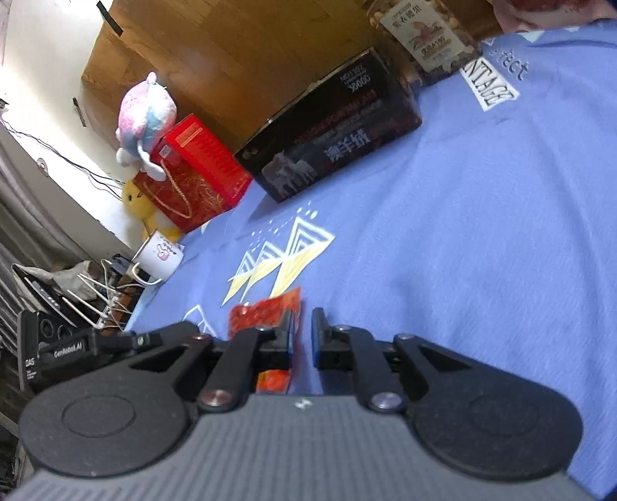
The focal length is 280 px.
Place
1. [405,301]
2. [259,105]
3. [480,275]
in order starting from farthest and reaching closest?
[259,105], [405,301], [480,275]

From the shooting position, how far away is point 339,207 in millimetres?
236

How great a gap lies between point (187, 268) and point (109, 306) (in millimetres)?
533

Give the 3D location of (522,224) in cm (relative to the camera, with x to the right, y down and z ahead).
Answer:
(9.9, -1.0, 10.0)

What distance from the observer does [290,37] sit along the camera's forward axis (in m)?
0.38

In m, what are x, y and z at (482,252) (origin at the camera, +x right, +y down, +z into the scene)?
(0.082, 0.002, 0.110)

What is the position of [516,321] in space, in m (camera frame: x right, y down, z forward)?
(0.080, 0.028, 0.082)

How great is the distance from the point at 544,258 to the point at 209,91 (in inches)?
22.81

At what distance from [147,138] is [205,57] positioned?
187 millimetres

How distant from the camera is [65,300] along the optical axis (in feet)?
2.21

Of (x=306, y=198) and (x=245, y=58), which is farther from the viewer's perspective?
(x=245, y=58)

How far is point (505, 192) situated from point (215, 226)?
0.46 meters

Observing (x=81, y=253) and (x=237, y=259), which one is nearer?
(x=237, y=259)

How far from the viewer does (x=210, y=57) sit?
426mm

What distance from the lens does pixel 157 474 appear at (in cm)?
3.0

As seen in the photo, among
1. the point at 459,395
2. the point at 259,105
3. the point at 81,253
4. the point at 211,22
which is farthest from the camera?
the point at 81,253

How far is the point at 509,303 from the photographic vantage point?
88 millimetres

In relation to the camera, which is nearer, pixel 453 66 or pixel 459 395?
pixel 459 395

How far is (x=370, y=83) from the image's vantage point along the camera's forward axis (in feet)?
0.72

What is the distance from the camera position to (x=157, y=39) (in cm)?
40.3

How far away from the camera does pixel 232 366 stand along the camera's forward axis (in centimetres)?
7.2

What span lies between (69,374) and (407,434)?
0.727 ft

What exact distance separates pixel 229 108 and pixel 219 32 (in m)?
0.16
